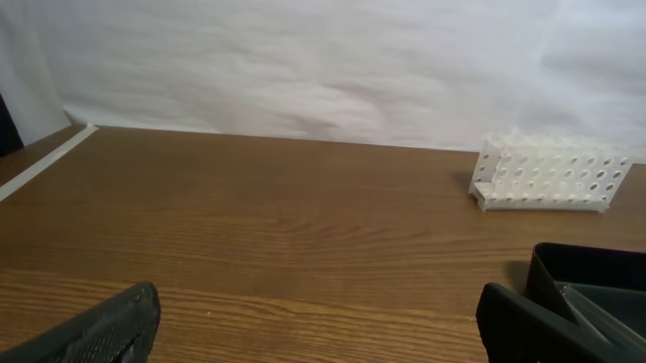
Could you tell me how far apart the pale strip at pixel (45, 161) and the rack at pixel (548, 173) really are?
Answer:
75.6 cm
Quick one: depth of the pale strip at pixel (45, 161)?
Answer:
53.3 cm
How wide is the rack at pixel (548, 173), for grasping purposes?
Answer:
10.0 cm
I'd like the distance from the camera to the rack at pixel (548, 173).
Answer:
42.2 cm
